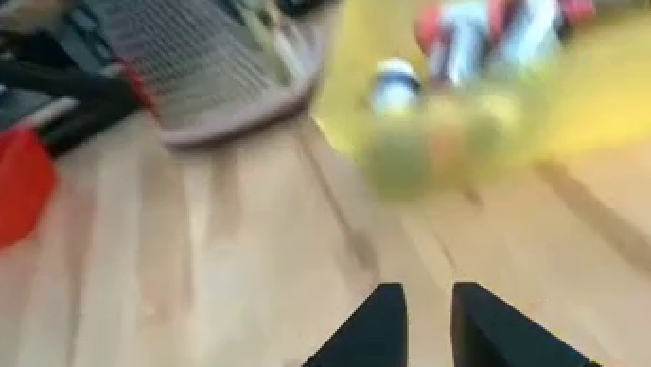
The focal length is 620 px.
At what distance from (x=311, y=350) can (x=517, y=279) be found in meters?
0.108

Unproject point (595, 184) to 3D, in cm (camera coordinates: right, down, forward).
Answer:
(13.6, 0.0, 30.0)

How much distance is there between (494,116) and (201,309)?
204 mm

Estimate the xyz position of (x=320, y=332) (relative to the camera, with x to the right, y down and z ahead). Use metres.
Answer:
(-0.002, 0.076, 0.313)

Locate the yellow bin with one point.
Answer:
(593, 29)

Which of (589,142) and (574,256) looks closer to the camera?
(574,256)

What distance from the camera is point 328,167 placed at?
0.423 meters

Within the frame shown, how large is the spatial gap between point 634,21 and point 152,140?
16.55 inches

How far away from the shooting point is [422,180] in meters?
0.350

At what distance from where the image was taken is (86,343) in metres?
0.400

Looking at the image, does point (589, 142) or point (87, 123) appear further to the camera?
point (87, 123)

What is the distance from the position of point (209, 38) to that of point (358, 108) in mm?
152

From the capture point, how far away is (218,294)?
37.5 centimetres

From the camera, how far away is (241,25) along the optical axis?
465 millimetres

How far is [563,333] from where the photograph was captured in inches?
9.74

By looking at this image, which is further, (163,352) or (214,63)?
(214,63)

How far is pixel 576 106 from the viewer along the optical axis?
0.992 ft

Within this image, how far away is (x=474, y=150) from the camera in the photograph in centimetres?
33.1
